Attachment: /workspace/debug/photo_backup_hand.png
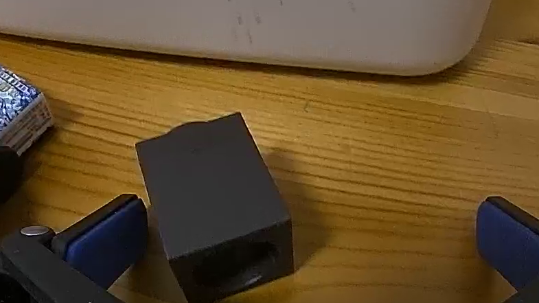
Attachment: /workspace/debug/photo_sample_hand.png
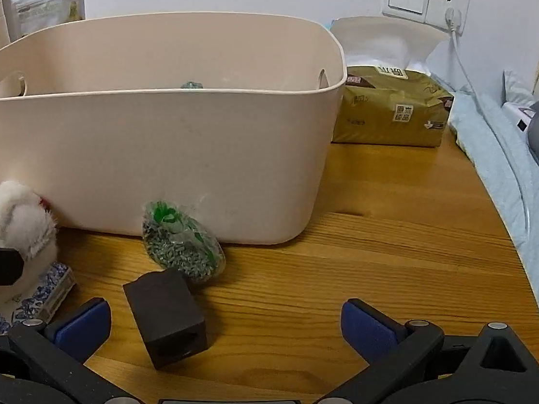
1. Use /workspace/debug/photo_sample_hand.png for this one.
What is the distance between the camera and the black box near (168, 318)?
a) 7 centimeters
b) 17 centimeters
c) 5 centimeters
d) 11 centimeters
b) 17 centimeters
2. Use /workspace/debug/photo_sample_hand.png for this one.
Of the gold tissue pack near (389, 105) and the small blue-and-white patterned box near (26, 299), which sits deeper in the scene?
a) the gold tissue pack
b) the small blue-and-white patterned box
a) the gold tissue pack
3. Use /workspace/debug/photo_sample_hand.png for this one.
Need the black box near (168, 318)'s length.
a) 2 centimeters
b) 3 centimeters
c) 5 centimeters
c) 5 centimeters
